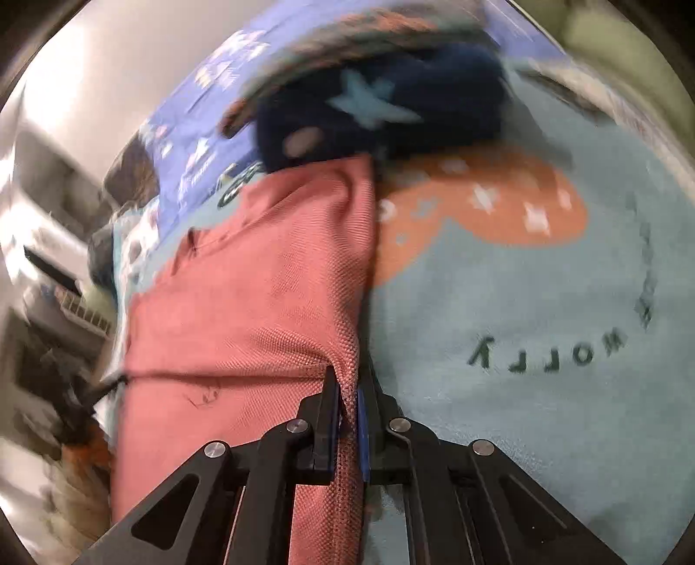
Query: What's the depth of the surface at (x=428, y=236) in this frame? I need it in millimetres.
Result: 126 mm
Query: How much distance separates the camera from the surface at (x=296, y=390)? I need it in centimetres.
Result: 11.7 cm
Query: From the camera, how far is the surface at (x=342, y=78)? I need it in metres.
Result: 0.124 m
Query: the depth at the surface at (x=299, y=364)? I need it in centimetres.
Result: 11.6 cm
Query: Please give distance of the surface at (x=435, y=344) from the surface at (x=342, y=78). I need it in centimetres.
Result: 16.5 cm
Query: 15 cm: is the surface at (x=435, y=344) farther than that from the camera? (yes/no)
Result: No
